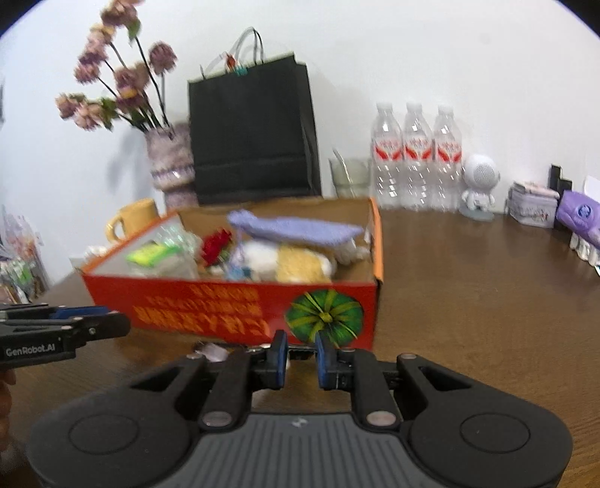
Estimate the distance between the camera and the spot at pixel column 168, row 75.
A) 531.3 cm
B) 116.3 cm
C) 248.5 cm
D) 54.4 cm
D
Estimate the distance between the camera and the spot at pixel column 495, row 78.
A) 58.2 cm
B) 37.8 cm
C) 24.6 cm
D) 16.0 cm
B
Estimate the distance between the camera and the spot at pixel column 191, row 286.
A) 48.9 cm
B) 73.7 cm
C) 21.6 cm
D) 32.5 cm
C
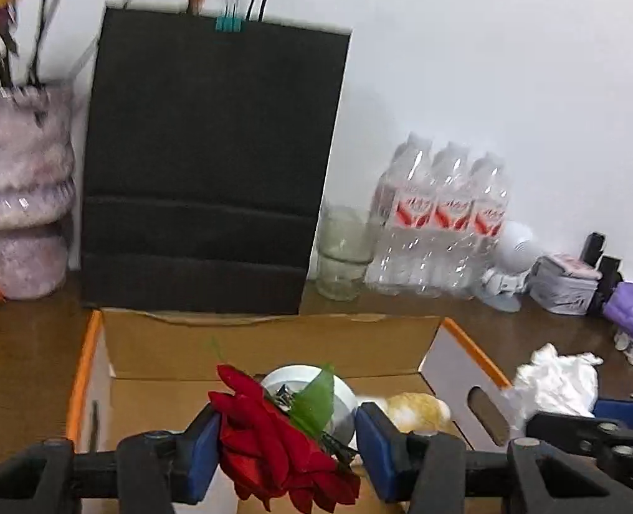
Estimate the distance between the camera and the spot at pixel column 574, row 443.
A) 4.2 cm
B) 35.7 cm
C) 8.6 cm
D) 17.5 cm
D
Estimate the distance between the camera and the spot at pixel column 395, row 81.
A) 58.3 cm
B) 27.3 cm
A
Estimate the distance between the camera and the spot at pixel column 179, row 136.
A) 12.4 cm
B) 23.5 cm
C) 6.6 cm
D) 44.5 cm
D
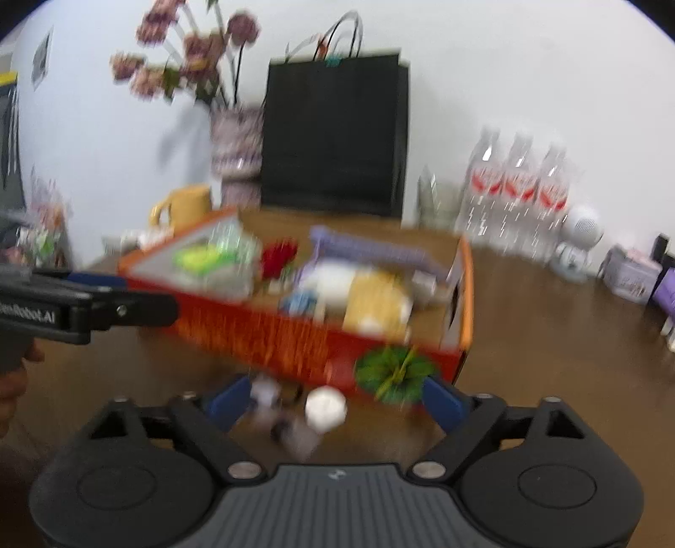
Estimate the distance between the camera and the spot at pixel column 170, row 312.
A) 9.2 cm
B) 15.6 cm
B
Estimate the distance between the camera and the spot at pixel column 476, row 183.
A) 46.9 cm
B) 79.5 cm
A
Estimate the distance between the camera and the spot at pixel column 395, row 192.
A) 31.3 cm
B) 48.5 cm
B
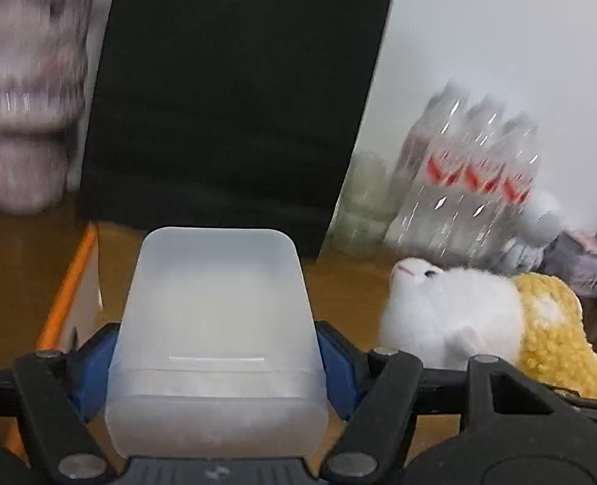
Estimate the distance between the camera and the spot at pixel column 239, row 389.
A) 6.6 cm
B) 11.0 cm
B
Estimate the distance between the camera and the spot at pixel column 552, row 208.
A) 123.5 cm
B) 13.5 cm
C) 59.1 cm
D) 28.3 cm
C
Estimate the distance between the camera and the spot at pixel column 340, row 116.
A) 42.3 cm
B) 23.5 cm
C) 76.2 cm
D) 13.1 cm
A
